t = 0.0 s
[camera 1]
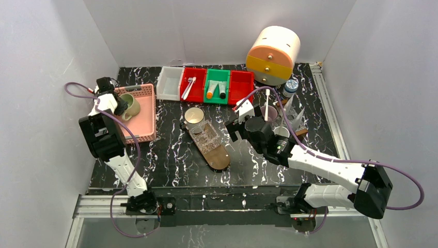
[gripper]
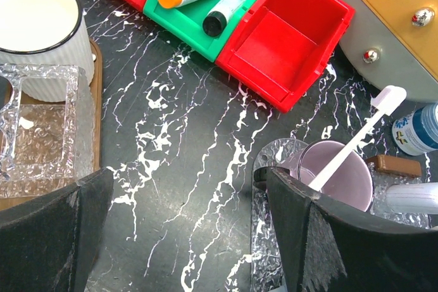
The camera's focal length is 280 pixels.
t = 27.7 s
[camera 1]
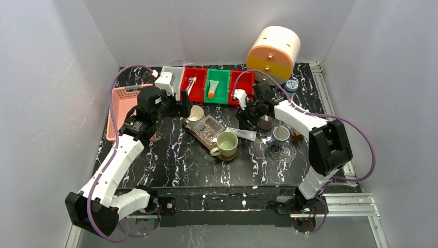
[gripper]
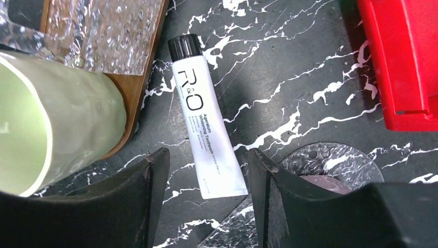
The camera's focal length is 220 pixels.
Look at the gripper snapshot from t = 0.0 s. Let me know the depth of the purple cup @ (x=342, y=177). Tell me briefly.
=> Approximately 30.9 cm.
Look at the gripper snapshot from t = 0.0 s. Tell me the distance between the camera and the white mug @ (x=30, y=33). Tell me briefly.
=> It's roughly 22.6 cm from the lens.
